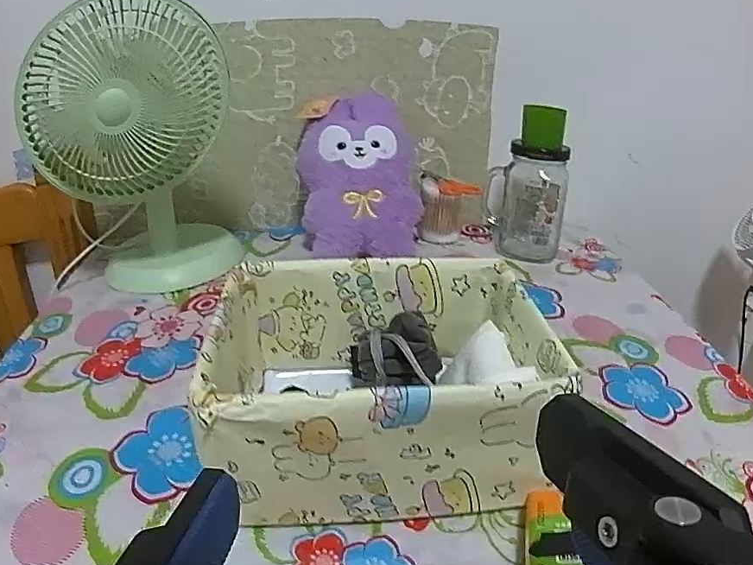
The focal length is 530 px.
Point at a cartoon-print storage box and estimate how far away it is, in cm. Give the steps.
Pixel: (360, 455)
Edge pixels: (190, 394), (579, 385)
Apparent size = sqrt((579 - 190)**2 + (394 - 385)**2) = 389 px
Real size ~ 18.8 cm
Depth = focal length * real size / apparent size = 530 * 18.8 / 389 = 25.6 cm
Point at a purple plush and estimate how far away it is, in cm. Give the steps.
Pixel: (364, 206)
Edge pixels: (303, 182), (410, 170)
Apparent size = sqrt((410 - 303)**2 + (182 - 170)**2) = 108 px
Real size ~ 12.6 cm
Depth = focal length * real size / apparent size = 530 * 12.6 / 108 = 61.8 cm
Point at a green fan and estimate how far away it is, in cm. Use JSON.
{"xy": [125, 77], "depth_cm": 38.6}
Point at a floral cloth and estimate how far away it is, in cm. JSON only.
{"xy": [72, 451], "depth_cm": 32.4}
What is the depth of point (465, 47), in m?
0.623
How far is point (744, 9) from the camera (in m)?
0.614
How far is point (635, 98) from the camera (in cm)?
68.4
